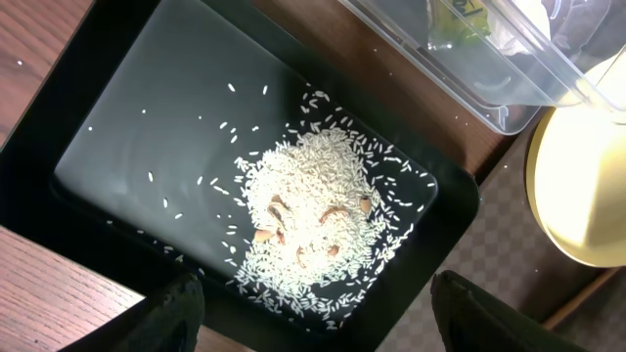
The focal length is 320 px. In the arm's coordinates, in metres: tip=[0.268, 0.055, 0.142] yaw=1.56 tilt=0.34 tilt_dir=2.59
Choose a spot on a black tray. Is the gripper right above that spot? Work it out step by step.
Black tray: pixel (147, 127)
Going straight down, the gripper lands at: (279, 189)
Error right in the picture ≈ -0.089 m
Error up in the picture ≈ 0.045 m
Picture right, in the arm's axes = (cos(yaw), sin(yaw)) = (cos(1.56), sin(1.56)) = (0.011, 1.000)
Picture up, in the arm's axes = (-sin(yaw), cos(yaw)) = (-1.000, 0.011)
Move = error right × picture right + error up × picture up = -0.089 × (0.011, 1.000) + 0.045 × (-1.000, 0.011) = (-0.046, -0.089) m
Goal = tip + move = (0.268, 0.055) + (-0.046, -0.089) = (0.222, -0.034) m
Distance to move = √((-0.046)² + (-0.089)²) = 0.100 m
Lined up (within 0.02 m)? 0.100 ≥ 0.02, so no
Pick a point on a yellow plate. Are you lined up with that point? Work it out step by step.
Yellow plate: pixel (587, 186)
Going straight down, the gripper lands at: (279, 189)
Error right in the picture ≈ 0.275 m
Error up in the picture ≈ -0.004 m
Picture right, in the arm's axes = (cos(yaw), sin(yaw)) = (cos(1.56), sin(1.56)) = (0.011, 1.000)
Picture up, in the arm's axes = (-sin(yaw), cos(yaw)) = (-1.000, 0.011)
Move = error right × picture right + error up × picture up = 0.275 × (0.011, 1.000) + (-0.004) × (-1.000, 0.011) = (0.007, 0.275) m
Goal = tip + move = (0.268, 0.055) + (0.007, 0.275) = (0.275, 0.330) m
Distance to move = √(0.007² + 0.275²) = 0.275 m
Lined up (within 0.02 m)? 0.275 ≥ 0.02, so no
